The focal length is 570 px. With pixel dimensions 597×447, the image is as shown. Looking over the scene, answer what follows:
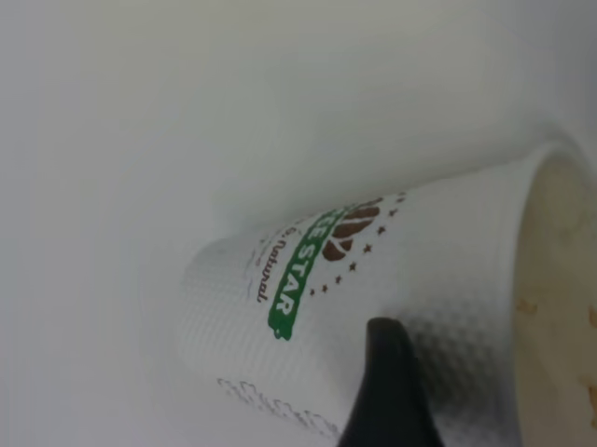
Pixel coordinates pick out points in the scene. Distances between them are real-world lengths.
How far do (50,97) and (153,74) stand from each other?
0.076 m

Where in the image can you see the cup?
(373,278)

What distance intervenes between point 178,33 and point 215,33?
0.068ft

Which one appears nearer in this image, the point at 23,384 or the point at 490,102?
the point at 490,102

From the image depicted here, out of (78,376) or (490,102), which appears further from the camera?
(78,376)

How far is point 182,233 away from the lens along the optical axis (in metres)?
0.278

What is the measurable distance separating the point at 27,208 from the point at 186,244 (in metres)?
0.119

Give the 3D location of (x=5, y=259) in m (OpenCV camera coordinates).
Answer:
(-0.184, 0.018, 0.355)

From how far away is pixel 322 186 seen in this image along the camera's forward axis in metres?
0.233

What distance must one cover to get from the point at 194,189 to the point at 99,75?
0.254 ft

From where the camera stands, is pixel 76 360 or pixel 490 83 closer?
pixel 490 83

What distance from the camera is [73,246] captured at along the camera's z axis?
320 mm

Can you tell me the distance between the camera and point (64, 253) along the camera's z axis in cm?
32.6

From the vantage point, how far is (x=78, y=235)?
316 millimetres

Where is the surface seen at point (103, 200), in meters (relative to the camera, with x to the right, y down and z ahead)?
(-0.106, -0.016, 0.301)

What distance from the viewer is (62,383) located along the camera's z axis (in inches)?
13.81

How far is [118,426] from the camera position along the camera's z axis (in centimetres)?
33.1

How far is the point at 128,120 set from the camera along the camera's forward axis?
28.0cm
